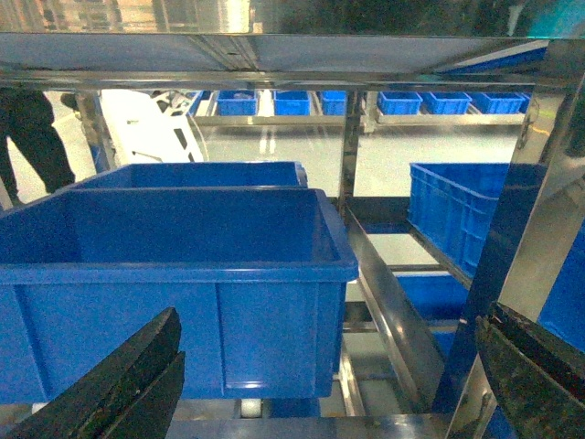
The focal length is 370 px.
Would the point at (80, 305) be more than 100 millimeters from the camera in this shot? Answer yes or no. yes
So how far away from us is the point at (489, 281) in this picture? The depth is 28 centimeters.
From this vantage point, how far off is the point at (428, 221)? 90 centimeters or so.
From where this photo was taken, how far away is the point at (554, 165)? The camera is 22 centimeters from the point at (554, 165).
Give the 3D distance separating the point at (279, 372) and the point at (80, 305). Somewhere around 21 centimeters.
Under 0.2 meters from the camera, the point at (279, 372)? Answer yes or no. no
